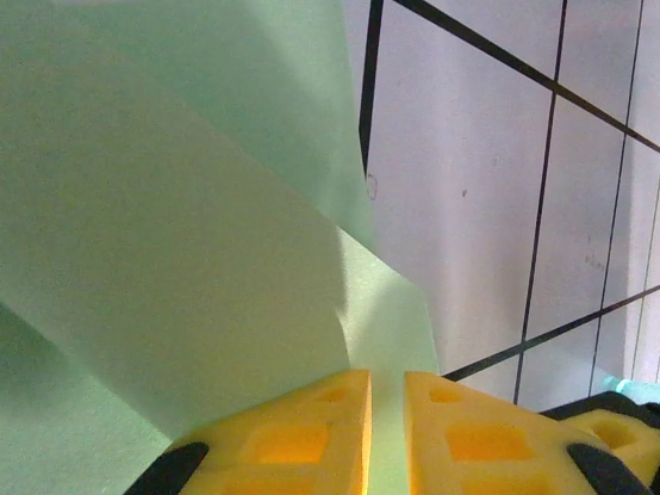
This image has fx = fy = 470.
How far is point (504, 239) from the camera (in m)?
0.160
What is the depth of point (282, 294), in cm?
8.7
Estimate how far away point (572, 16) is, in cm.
18.0
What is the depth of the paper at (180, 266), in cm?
7.0
